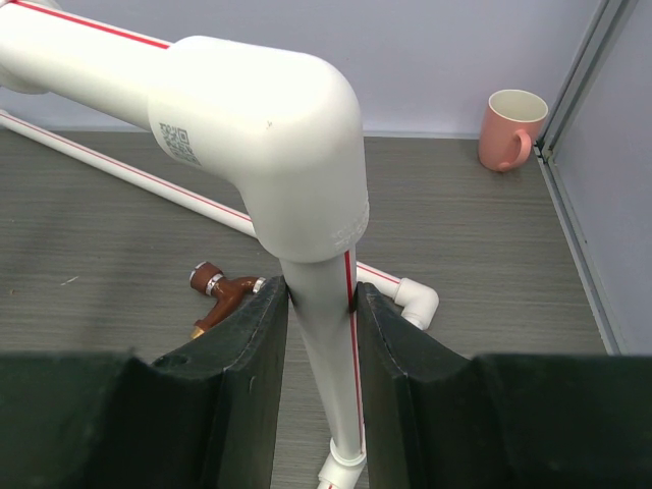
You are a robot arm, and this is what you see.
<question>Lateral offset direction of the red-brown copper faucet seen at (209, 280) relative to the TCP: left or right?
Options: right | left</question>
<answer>left</answer>
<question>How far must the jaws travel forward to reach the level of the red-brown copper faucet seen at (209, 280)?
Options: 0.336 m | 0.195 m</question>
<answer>0.195 m</answer>
